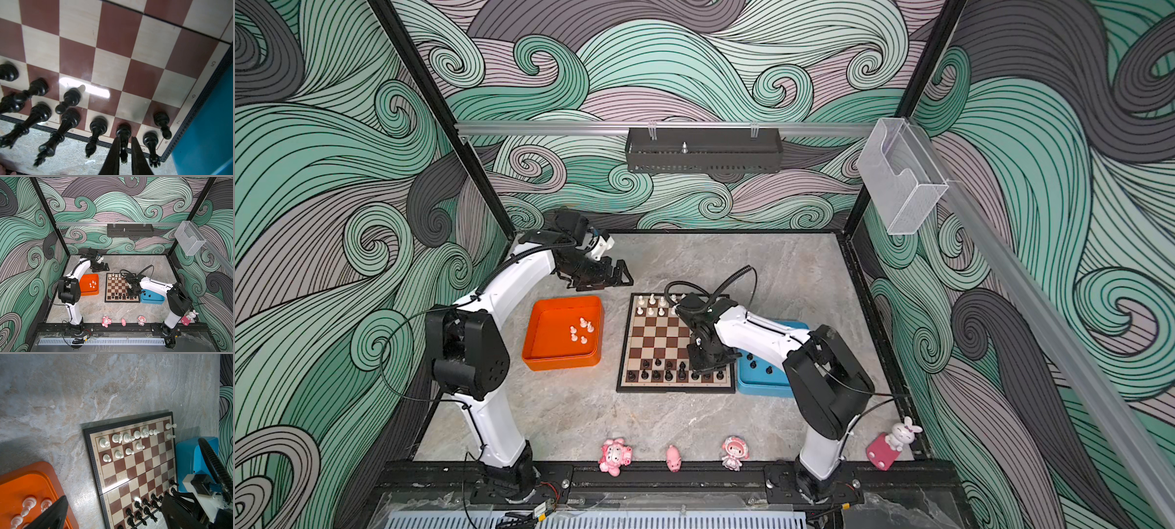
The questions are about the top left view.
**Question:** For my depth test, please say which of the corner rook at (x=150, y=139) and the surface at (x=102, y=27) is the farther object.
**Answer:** The corner rook at (x=150, y=139), it's more distant.

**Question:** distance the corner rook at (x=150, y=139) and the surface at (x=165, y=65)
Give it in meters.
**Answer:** About 0.077 meters apart.

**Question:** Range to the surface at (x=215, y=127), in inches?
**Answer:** The surface at (x=215, y=127) sits about 3.3 inches away.

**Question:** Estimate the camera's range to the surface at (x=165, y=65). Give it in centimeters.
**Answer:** The depth is 8.2 centimeters.

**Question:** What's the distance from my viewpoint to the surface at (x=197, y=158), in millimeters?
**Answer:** Somewhere near 91 millimeters.

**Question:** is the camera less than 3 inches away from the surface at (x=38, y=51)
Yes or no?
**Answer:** No.

